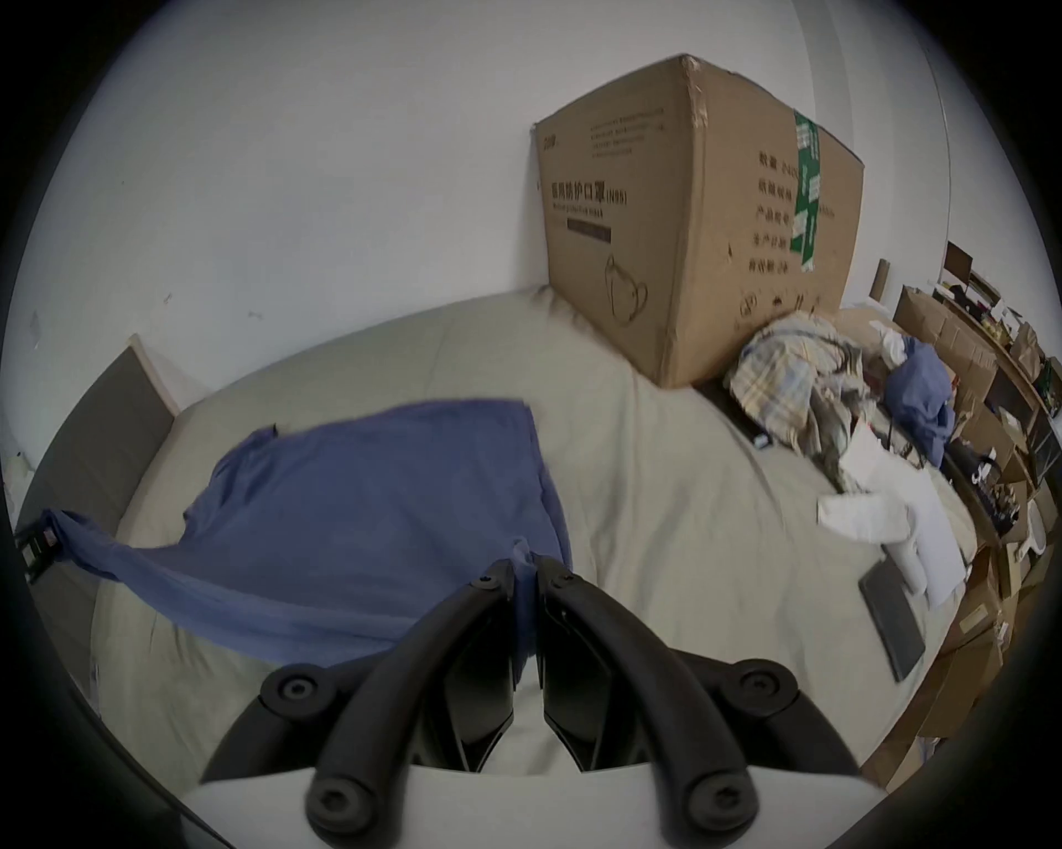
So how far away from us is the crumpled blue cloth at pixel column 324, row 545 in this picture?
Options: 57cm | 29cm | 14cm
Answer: 29cm
